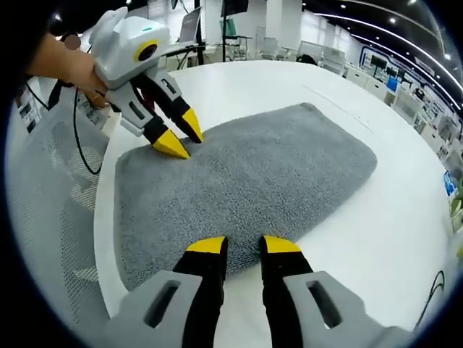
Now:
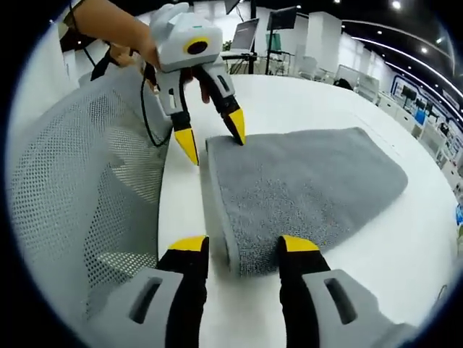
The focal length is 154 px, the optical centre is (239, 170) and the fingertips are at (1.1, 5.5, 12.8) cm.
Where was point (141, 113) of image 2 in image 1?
[76, 144]
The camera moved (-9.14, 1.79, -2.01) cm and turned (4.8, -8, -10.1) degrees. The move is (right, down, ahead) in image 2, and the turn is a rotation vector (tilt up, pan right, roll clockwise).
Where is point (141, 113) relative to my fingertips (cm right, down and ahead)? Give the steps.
In image 1: (76, 144)
Lens distortion: too large to triangulate
Depth ~ 22.5 cm
Right of the camera ~ -17.9 cm
Down from the camera ~ -10.4 cm
From the fingertips = (right, down, depth) - fingertips = (-17.9, -10.4, 22.5) - (1.1, 5.5, 12.8) = (-19.0, -15.9, 9.7) cm
Would the fingertips close on that exact spot? no
